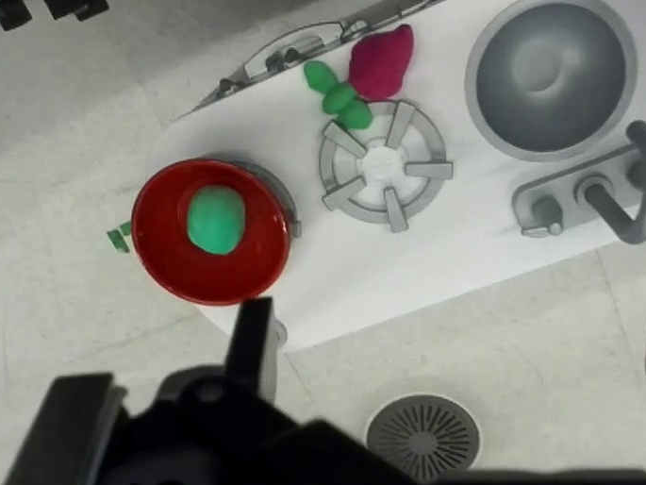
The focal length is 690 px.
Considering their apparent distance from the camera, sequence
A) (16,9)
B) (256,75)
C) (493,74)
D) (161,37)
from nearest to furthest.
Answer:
1. (16,9)
2. (493,74)
3. (256,75)
4. (161,37)

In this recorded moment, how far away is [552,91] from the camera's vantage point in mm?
682

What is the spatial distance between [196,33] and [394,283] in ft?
2.01

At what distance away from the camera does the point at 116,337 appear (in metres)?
1.38

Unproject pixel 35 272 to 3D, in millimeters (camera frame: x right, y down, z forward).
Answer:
(-551, 57, 1344)

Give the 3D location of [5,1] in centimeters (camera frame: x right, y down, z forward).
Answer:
(-16.2, -12.3, 36.0)

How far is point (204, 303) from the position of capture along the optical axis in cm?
72.7

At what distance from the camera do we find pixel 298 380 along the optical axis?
139.7 centimetres

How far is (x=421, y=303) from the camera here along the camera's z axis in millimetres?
780

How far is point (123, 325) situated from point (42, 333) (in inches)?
6.71

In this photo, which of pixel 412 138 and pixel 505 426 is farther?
pixel 505 426

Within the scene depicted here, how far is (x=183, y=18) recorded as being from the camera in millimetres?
1142

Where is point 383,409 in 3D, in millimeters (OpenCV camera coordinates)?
(123, 338, 1396)

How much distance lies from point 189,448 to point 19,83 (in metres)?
1.24

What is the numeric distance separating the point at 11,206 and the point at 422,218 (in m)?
0.88

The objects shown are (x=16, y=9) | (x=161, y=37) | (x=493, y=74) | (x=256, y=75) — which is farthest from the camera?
(x=161, y=37)

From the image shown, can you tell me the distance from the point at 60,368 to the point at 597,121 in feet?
3.81

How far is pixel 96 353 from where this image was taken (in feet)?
4.59

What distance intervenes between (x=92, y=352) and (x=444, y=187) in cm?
94.0

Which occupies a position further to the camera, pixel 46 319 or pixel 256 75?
pixel 46 319

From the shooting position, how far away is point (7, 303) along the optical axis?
1377mm

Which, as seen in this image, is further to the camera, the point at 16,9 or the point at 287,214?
the point at 287,214

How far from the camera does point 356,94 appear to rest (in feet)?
2.24
